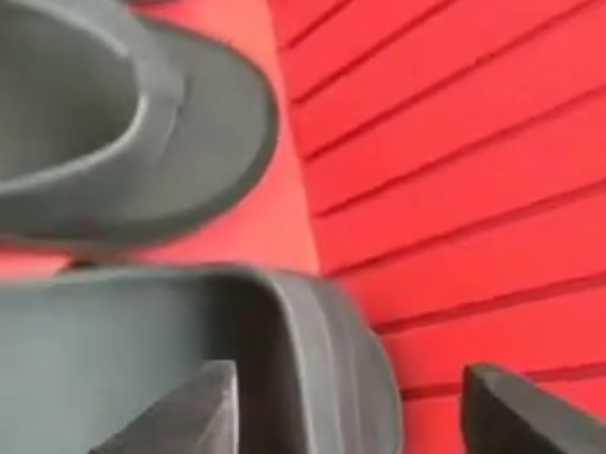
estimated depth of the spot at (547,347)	11.4 inches
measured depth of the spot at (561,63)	11.2 inches
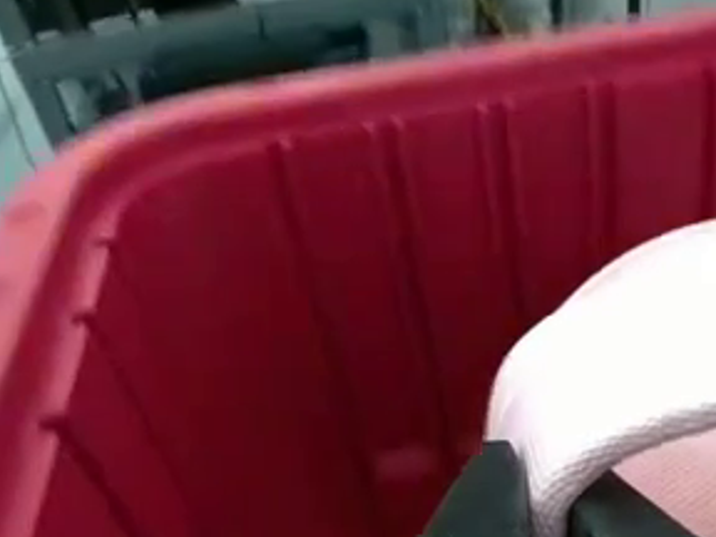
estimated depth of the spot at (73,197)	8.8 inches
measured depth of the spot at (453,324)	11.1 inches
